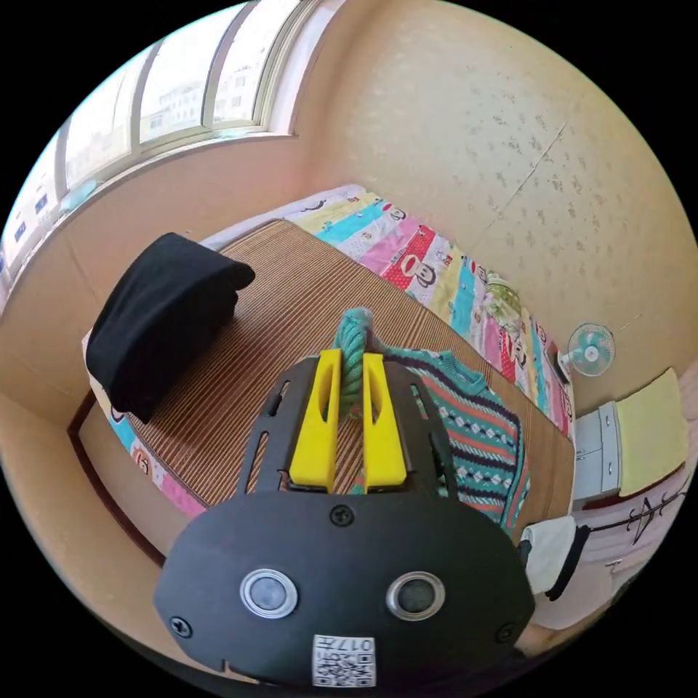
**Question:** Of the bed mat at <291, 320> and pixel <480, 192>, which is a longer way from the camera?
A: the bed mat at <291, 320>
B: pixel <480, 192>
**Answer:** B

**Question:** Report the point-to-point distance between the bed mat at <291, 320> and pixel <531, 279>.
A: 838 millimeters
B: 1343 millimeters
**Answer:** B

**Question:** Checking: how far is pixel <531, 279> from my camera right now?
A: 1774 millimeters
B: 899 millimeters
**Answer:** B

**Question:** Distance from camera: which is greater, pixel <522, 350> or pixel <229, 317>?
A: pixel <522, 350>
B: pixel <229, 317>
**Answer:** A

